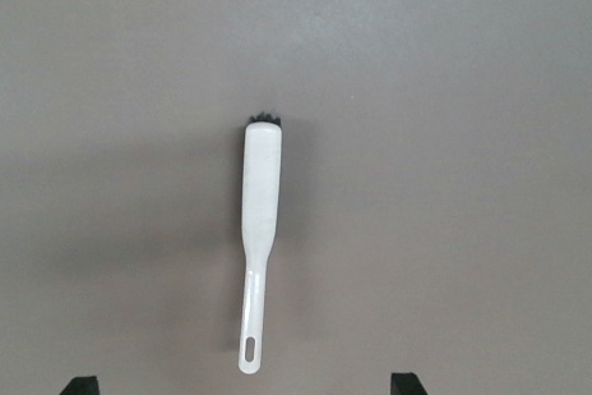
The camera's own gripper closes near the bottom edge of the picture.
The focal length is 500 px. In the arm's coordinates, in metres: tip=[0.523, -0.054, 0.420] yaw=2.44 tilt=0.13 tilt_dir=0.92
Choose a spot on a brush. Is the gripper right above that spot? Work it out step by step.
Brush: at (260, 188)
Spot straight below the gripper: (262, 173)
Gap right in the image ≈ -0.001 m
Gap up in the image ≈ -0.017 m
Image right, in the arm's axes = (cos(yaw), sin(yaw)) = (cos(2.44), sin(2.44)) = (-0.764, 0.645)
Image up, in the arm's axes = (-sin(yaw), cos(yaw)) = (-0.645, -0.764)
Move = gap right × image right + gap up × image up = -0.001 × (-0.764, 0.645) + (-0.017) × (-0.645, -0.764) = (0.012, 0.012) m
New position = tip + move = (0.523, -0.054) + (0.012, 0.012) = (0.535, -0.042) m
Distance to move = √(0.012² + 0.012²) = 0.017 m
Lined up (within 0.02 m)? 0.017 < 0.02, so yes
